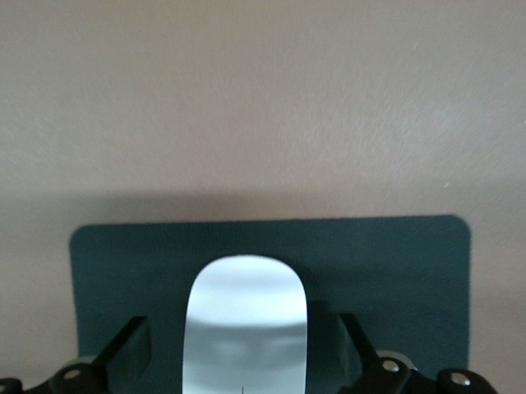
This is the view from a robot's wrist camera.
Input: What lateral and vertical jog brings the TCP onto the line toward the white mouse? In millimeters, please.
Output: Right by 1 millimetre, up by 8 millimetres.
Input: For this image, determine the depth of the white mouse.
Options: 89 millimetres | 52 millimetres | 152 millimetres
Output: 152 millimetres
